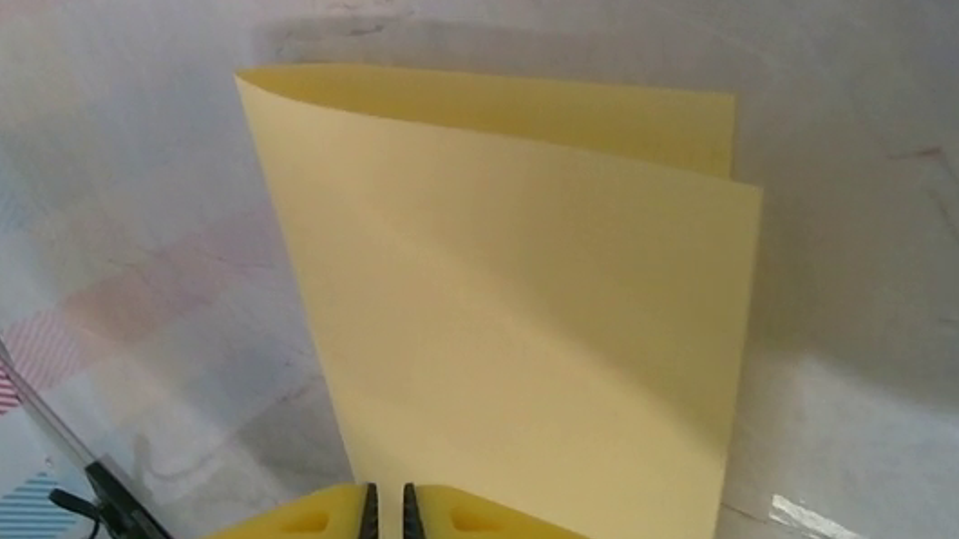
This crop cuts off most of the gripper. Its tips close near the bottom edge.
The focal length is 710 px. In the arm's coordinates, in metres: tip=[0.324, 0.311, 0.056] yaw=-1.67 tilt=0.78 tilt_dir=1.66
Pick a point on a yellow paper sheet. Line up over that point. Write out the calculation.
Yellow paper sheet: at (525, 302)
Going straight down, the gripper lands at: (566, 359)
Offset right in the picture ≈ -0.009 m
Offset up in the picture ≈ 0.007 m
Picture right, in the arm's axes = (cos(yaw), sin(yaw)) = (cos(-1.67), sin(-1.67)) = (-0.099, -0.995)
Picture up, in the arm's axes = (-sin(yaw), cos(yaw)) = (0.995, -0.099)
Move = offset right × picture right + offset up × picture up = -0.009 × (-0.099, -0.995) + 0.007 × (0.995, -0.099) = (0.008, 0.008) m
Goal = tip + move = (0.324, 0.311) + (0.008, 0.008) = (0.332, 0.319) m
Length of the move = √(0.008² + 0.008²) = 0.011 m
Lined up before the move (within 0.02 m)? 0.011 < 0.02, so yes
